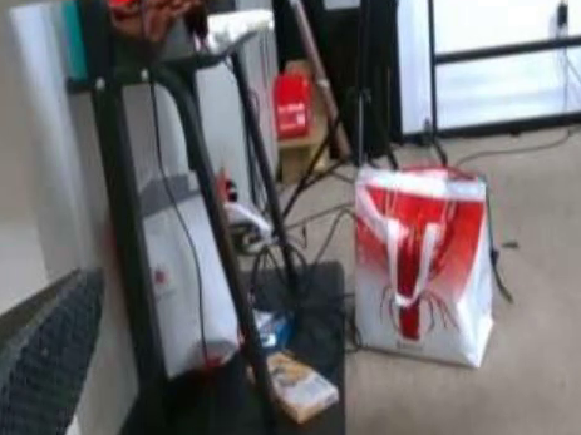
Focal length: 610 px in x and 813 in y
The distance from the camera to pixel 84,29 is 0.95 meters.
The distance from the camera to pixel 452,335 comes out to 1.30 meters.
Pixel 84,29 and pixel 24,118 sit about 0.15 meters from each other.
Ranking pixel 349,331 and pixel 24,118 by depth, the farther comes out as pixel 349,331.
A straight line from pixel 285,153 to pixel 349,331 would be 1.16 meters long.
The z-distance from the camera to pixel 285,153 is 2.53 meters.
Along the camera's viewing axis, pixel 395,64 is 2.76 meters out.
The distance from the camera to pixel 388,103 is 2.80 meters.
